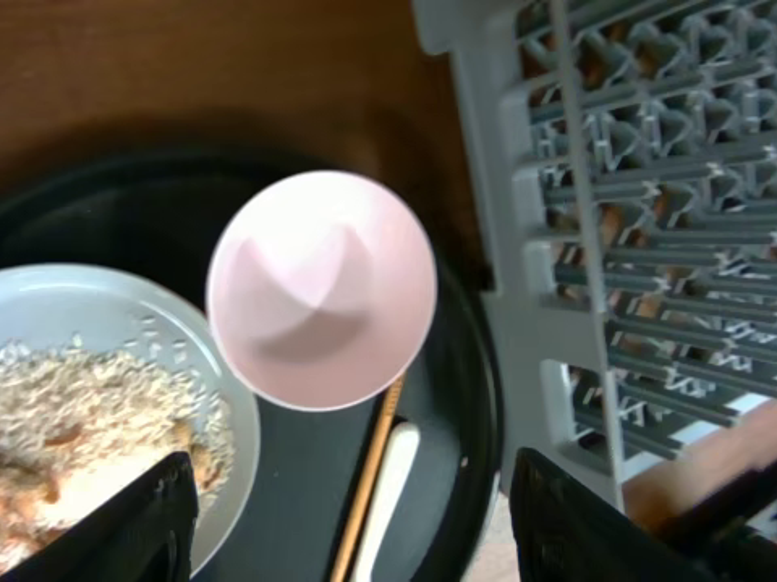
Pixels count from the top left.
Only counting the approach direction, the white plate located at (38, 304) is forward of the fingertip plane by 15cm.
The left-right offset of the white plate located at (38, 304) with respect to the end effector is 15cm left.
